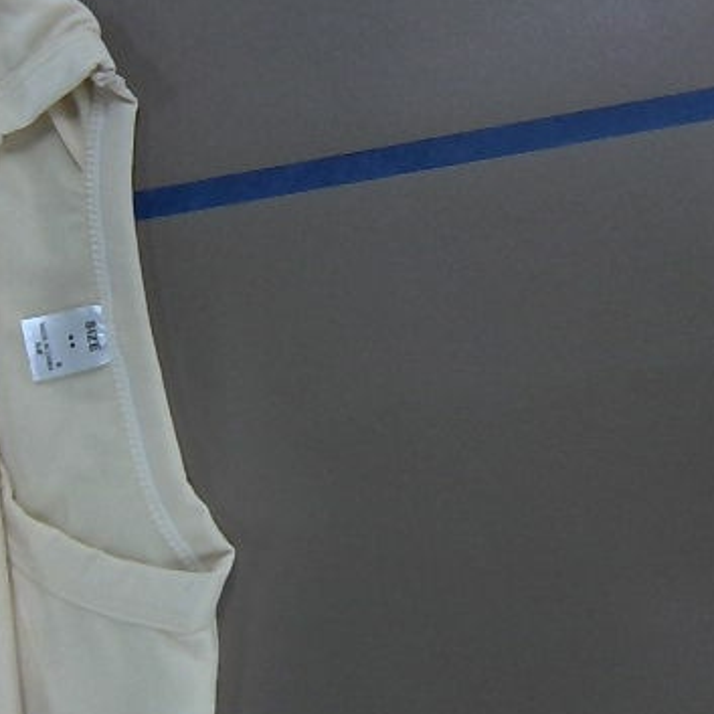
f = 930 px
open gripper how much for the small white neck label? Measure in inches. Return JSON. -> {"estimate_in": 1}
Estimate how far from the lens the small white neck label is. Measure in inches. Return JSON. -> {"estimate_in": 12}
